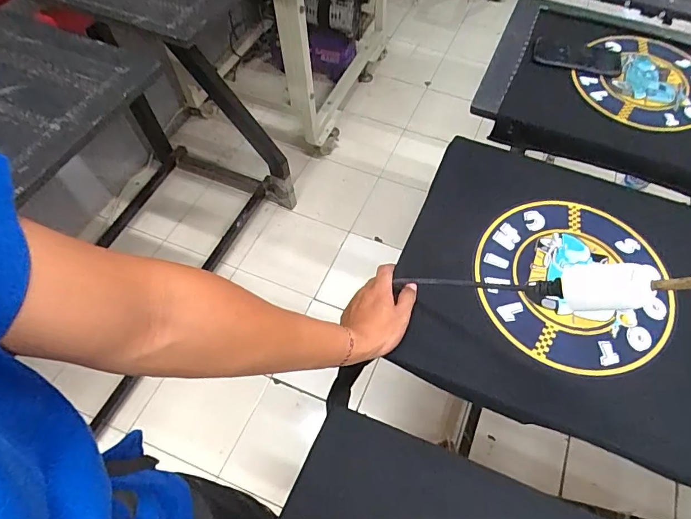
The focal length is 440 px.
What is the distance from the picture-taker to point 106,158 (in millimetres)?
1829

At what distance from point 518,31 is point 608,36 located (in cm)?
18.8

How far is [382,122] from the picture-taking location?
86.02 inches

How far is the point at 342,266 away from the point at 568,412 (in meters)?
1.22

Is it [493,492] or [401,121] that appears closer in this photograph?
[493,492]

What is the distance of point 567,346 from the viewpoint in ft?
1.73

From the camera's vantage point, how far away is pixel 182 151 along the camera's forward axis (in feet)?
6.52

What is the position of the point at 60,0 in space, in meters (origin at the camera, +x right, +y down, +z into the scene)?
(-0.638, -0.582, 1.055)

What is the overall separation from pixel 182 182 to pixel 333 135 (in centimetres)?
71.3

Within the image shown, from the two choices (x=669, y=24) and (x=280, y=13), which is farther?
(x=280, y=13)

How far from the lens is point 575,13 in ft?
2.92

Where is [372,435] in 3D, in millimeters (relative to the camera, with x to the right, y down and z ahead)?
(31, 201, 488)

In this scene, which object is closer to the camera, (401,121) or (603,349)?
(603,349)

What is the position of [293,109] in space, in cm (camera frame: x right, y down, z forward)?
(-21.2, -62.1, 185.8)

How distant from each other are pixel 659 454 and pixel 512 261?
28.4 cm

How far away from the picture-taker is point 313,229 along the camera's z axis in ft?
5.91

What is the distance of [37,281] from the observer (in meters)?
0.26

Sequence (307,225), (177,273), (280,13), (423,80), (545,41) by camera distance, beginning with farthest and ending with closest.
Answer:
(423,80) → (307,225) → (280,13) → (545,41) → (177,273)

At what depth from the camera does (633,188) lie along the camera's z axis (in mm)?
675

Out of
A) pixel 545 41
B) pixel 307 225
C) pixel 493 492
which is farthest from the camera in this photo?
pixel 307 225

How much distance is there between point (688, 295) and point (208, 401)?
50.02 inches

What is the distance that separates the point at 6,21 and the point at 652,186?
132.5 cm

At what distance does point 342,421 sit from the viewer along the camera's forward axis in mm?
498
